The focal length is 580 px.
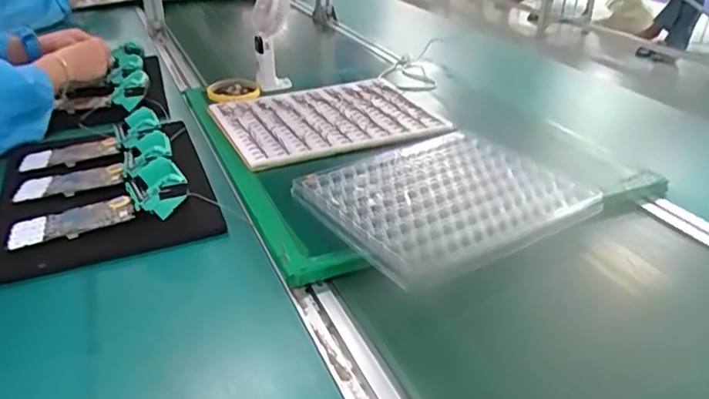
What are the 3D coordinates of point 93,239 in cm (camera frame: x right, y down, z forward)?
(-30.2, 4.6, 67.0)

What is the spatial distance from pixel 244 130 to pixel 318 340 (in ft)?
1.590

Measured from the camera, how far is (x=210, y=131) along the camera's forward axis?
3.214 ft

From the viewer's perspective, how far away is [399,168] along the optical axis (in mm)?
746

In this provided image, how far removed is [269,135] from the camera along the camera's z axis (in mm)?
882

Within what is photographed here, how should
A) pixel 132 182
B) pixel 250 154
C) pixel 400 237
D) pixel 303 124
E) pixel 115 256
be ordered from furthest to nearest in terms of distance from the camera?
pixel 303 124, pixel 250 154, pixel 132 182, pixel 115 256, pixel 400 237

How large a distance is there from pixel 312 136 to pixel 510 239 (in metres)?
0.373

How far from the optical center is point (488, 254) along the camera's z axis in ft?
1.968

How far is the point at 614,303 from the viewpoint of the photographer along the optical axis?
595 mm

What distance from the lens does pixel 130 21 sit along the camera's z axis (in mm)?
2412

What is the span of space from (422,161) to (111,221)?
392mm

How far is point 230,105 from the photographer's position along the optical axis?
1.014m

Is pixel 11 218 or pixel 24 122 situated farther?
pixel 24 122

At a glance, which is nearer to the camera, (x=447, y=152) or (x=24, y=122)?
(x=447, y=152)

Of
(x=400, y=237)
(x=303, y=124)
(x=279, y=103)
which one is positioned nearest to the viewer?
(x=400, y=237)

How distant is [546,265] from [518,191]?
0.127 m

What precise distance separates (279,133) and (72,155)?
309mm

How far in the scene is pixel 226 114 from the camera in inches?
37.86

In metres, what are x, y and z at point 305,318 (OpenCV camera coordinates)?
(-0.045, 0.109, 0.530)

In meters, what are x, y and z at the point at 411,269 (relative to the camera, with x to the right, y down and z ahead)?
(0.057, 0.070, 0.583)

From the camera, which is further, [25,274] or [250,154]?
[250,154]

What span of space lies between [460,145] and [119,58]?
93.2cm

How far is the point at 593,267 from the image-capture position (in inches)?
23.91
